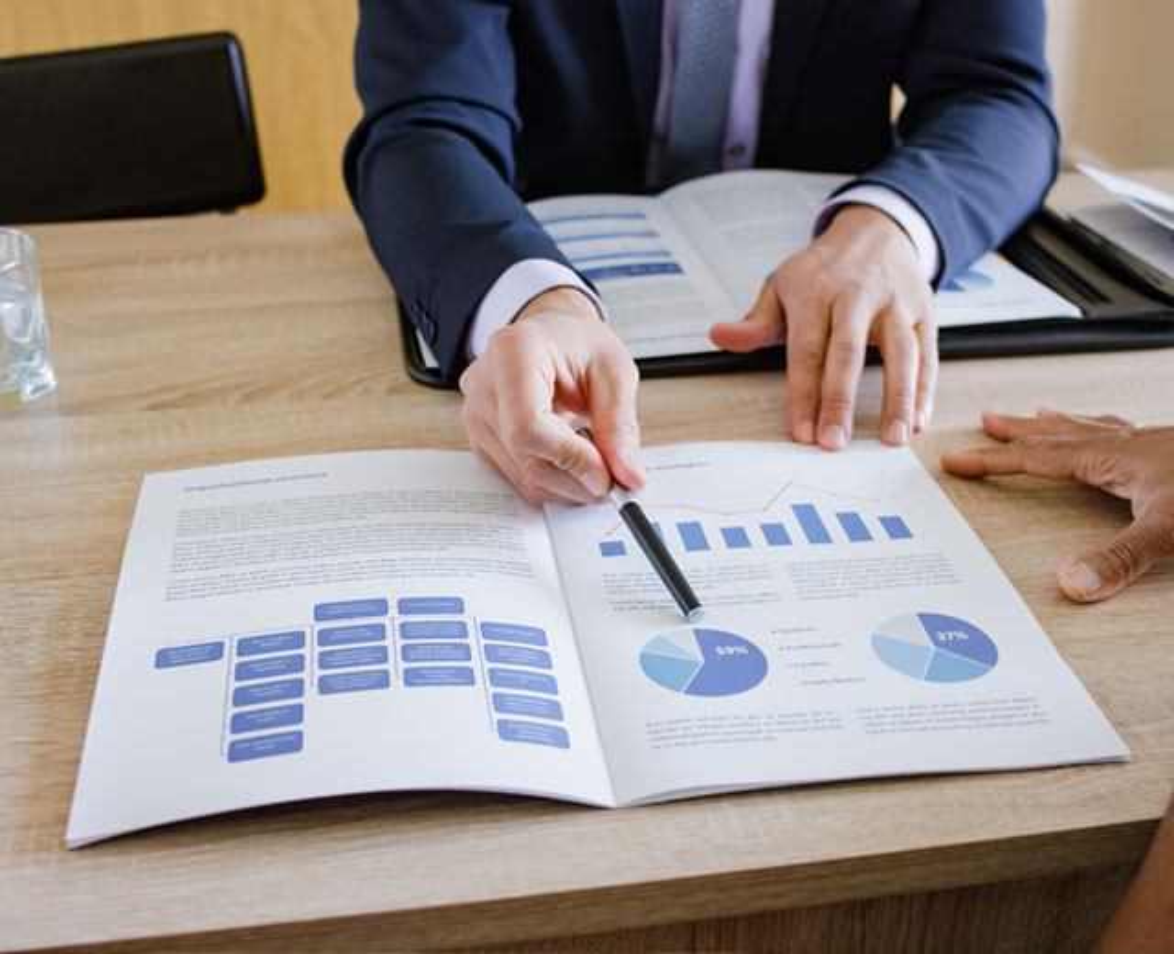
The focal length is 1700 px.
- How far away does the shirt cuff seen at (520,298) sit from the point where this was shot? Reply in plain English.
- Close to 90.9 centimetres.
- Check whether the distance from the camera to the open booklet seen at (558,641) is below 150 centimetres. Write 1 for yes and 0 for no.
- 1
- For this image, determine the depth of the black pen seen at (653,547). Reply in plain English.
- I'd say 75.2 centimetres.
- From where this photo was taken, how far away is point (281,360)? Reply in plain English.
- 94.6 centimetres from the camera.
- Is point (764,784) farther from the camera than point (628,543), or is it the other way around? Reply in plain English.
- Point (628,543) is further.
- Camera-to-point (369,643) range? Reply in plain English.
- Depth: 69.8 centimetres.
